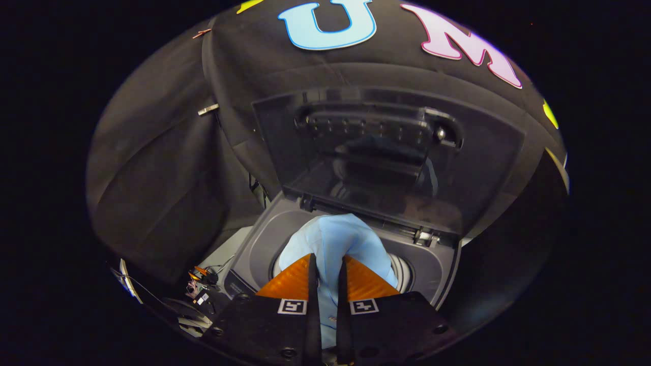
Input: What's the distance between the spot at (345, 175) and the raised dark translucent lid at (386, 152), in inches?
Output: 3.2
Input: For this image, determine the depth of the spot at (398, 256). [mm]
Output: 300
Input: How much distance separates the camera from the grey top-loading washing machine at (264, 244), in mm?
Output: 303
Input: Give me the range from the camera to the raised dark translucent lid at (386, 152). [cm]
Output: 18.0
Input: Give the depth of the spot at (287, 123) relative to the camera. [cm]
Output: 21.3
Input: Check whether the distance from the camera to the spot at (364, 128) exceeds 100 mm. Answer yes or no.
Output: Yes
